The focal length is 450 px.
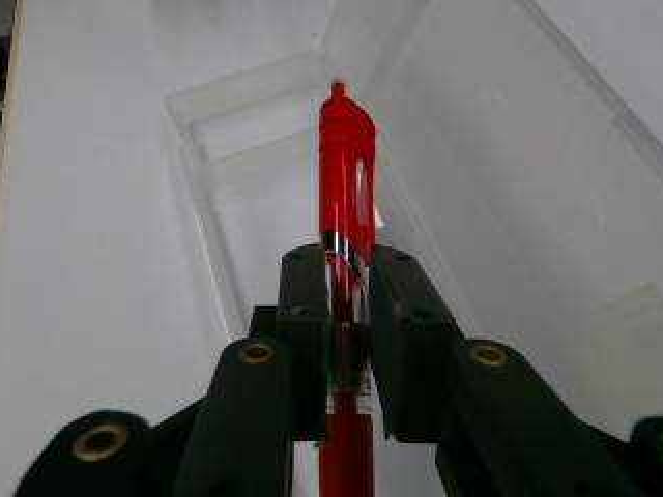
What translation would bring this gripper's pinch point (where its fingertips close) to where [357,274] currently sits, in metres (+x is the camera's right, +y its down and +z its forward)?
(0.005, -0.001, -0.018)

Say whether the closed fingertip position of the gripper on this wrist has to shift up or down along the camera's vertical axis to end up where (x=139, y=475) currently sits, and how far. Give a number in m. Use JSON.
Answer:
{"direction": "down", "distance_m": 0.020}

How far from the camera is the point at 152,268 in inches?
7.05

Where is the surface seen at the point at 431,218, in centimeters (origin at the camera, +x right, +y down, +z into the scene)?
(4.0, -1.2, 18.3)

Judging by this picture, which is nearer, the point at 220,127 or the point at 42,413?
the point at 42,413

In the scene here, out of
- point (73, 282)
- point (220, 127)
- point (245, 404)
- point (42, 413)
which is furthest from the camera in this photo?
point (220, 127)

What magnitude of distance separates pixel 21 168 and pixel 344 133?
0.581ft

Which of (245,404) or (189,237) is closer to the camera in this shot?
(245,404)

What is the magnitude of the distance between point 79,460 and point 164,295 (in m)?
0.131

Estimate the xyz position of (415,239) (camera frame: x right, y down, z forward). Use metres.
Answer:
(0.033, -0.004, 0.181)

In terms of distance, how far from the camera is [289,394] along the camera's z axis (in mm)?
58

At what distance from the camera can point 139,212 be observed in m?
0.190

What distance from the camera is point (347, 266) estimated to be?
9.5cm

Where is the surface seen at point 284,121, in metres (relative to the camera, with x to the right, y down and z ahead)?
(-0.022, -0.059, 0.208)

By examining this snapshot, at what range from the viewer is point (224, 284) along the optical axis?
174 millimetres

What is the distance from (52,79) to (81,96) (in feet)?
0.076

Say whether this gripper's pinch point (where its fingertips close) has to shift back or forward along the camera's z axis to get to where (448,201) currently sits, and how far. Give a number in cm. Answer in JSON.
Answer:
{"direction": "forward", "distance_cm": 6.1}

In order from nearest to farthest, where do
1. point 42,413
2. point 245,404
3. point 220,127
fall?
point 245,404
point 42,413
point 220,127

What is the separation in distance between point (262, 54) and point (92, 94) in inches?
3.50

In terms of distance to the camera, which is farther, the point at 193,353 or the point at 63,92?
the point at 63,92

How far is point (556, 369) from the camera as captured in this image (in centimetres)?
13.4

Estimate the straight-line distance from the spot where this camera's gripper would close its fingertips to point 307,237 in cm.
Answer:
7.2

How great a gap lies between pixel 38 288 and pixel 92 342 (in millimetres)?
36

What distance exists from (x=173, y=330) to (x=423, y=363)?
124mm

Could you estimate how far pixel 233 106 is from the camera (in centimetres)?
20.9

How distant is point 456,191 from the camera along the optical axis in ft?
0.553

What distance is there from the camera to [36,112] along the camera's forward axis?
21.7cm
